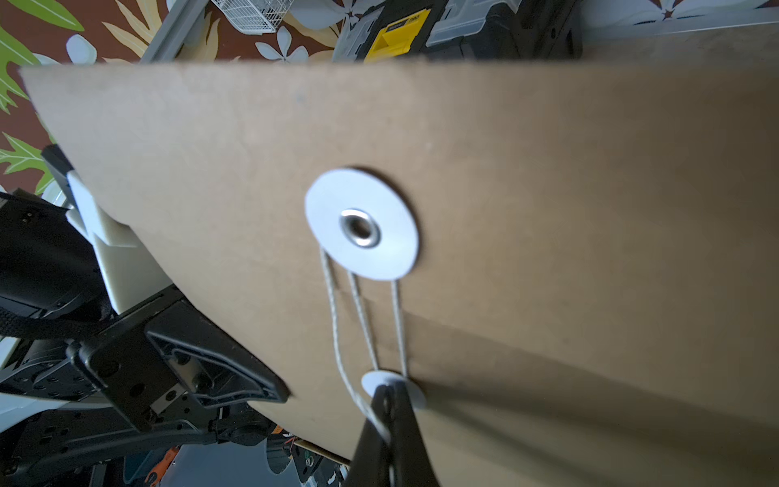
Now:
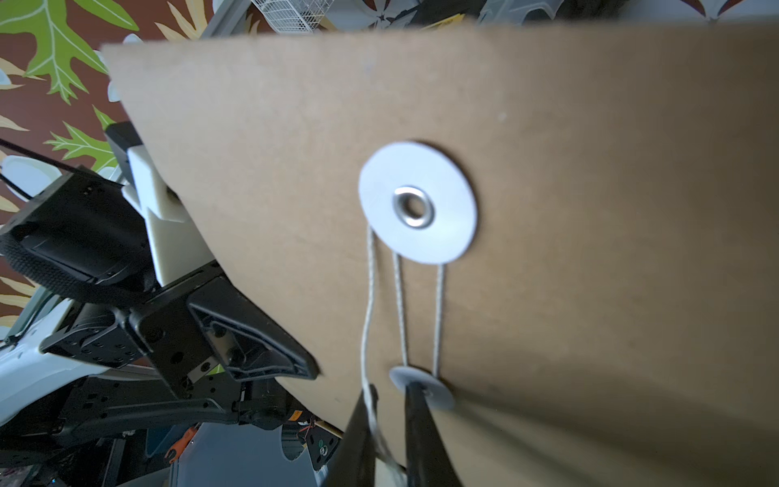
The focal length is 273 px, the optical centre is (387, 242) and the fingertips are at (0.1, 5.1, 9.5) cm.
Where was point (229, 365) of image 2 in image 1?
[196, 392]
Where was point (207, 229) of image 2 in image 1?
[159, 254]
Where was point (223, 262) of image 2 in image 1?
[181, 286]
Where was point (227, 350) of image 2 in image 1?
[192, 377]
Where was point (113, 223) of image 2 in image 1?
[58, 250]
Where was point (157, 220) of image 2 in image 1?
[105, 247]
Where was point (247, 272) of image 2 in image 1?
[204, 298]
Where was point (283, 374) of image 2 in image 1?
[254, 398]
